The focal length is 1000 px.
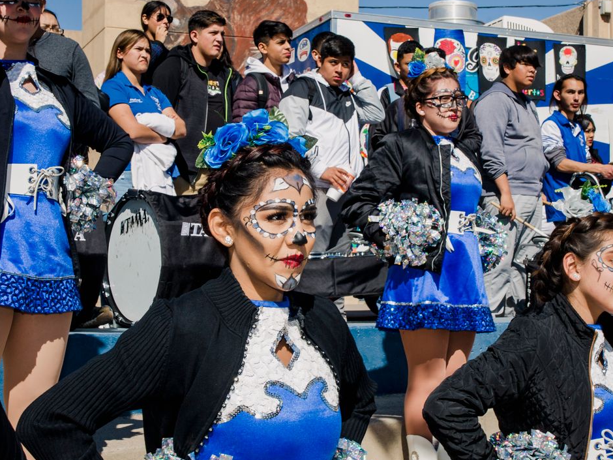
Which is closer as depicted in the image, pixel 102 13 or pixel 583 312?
pixel 583 312

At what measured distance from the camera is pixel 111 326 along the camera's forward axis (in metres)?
6.35

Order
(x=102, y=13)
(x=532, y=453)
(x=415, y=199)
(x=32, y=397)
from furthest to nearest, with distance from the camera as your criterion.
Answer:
(x=102, y=13)
(x=415, y=199)
(x=32, y=397)
(x=532, y=453)

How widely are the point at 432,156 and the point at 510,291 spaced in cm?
293

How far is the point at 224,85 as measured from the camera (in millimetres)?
7074

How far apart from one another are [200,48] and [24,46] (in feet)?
10.7

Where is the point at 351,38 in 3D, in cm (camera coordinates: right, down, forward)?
(48, -206, 1067)

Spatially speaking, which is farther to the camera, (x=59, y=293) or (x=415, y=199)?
(x=415, y=199)

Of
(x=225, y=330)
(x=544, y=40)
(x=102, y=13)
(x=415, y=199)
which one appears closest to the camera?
(x=225, y=330)

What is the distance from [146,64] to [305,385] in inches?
172

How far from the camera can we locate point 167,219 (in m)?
6.37

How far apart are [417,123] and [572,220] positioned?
70.4 inches

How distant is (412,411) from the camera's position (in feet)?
16.7

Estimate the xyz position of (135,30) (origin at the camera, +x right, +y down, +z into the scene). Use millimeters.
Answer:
(-1098, -1281, 6397)

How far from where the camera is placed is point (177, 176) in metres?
6.81

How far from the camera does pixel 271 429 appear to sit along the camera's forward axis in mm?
2555

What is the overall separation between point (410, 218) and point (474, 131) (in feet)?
2.91

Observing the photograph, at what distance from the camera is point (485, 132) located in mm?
6883

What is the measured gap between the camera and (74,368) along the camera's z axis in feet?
18.4

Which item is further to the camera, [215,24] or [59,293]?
[215,24]

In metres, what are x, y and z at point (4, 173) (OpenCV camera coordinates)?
(-1.08, -0.20, 3.58)

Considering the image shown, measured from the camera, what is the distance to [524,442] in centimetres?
318

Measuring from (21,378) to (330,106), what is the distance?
3811mm
